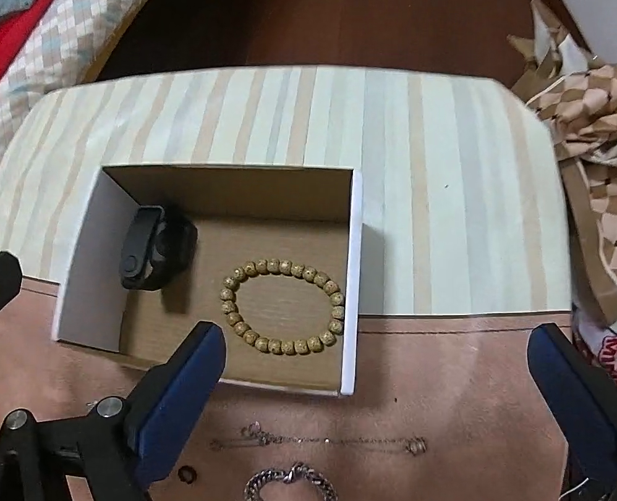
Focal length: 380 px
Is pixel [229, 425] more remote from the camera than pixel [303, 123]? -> no
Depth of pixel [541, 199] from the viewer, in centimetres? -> 24.8
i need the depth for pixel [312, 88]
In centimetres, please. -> 31.0
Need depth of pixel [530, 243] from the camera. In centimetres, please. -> 24.1
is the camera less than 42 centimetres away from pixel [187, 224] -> yes
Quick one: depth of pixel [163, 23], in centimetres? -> 104.3
